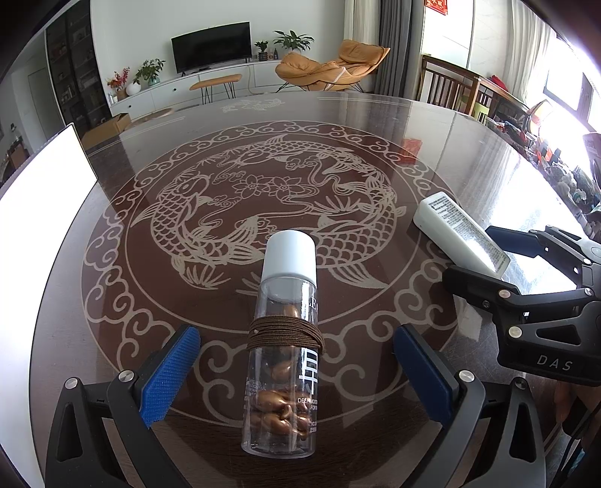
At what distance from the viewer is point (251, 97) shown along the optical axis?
381mm

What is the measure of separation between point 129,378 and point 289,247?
0.09 m

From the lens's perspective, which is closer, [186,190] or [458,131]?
[186,190]

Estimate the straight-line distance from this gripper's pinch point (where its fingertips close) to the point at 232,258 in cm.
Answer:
5.4

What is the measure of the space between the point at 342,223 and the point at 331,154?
0.10 metres

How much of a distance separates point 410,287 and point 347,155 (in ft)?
0.51

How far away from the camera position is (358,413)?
0.09m

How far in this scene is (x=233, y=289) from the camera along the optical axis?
0.13 metres

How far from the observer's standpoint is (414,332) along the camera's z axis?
0.09 m

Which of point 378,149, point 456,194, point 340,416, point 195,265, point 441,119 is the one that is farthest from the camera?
point 441,119

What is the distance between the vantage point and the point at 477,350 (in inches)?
3.97

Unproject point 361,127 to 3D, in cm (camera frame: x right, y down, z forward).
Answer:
(9.5, -18.6, 27.5)

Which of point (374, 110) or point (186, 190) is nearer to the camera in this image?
point (186, 190)

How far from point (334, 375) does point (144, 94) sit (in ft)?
9.92

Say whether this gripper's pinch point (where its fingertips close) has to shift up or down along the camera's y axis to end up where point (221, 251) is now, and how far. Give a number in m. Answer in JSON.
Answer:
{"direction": "up", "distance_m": 0.040}

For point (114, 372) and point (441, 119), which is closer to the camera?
point (114, 372)

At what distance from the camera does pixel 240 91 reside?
6.579 feet

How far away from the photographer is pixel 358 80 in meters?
1.41

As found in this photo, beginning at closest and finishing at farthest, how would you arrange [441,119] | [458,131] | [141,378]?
[141,378], [458,131], [441,119]

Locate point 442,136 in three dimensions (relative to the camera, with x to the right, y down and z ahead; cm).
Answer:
(25.1, -20.9, 29.1)

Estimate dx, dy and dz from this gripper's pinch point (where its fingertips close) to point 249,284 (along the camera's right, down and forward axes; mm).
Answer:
(-26, -21, 1)

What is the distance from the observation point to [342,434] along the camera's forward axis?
83mm

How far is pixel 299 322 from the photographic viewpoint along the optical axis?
0.282ft

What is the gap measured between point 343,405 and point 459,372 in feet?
0.18

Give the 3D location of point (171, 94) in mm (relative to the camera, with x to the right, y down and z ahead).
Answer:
(-1367, -1840, 1810)

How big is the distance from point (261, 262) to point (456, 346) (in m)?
0.13

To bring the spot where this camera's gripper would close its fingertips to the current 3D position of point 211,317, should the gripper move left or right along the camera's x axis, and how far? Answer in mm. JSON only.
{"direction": "left", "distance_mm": 45}
